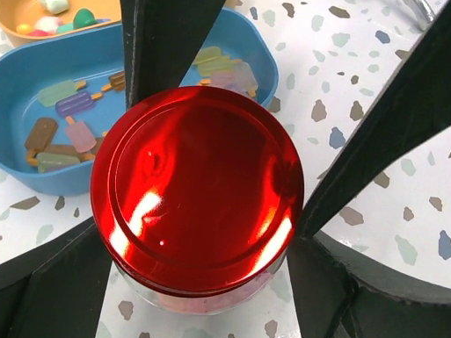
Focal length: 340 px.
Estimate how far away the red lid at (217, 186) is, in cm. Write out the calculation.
Actual size ≈ 6.2 cm
Edge pixels: (106, 248), (294, 145)
Apparent size = √((294 - 106)² + (248 - 145)²) = 214 px
Depth = focal length · actual size / apparent size = 340 · 6.2 / 214 = 9.9 cm
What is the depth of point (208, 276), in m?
0.091
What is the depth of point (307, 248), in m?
0.111
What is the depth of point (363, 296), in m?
0.070
